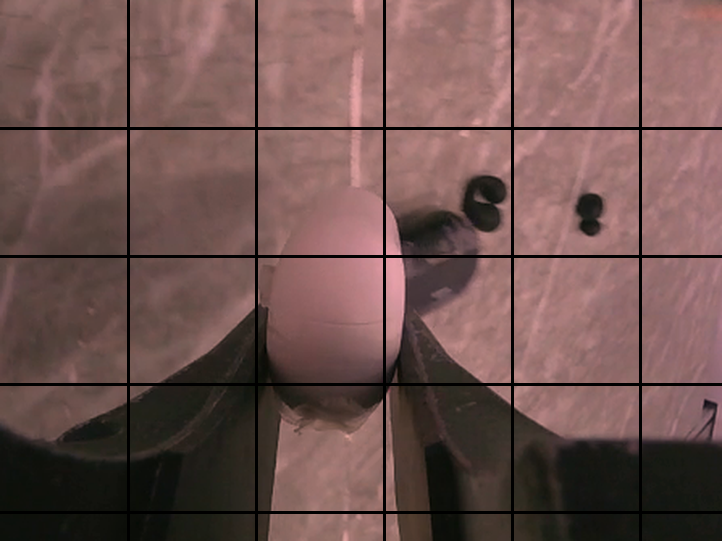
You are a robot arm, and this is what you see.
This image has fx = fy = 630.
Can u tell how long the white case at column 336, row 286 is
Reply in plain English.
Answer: The longest side of the white case at column 336, row 286 is approximately 1.8 inches.
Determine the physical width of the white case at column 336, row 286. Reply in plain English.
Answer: The white case at column 336, row 286 measures 0.9 inches across.
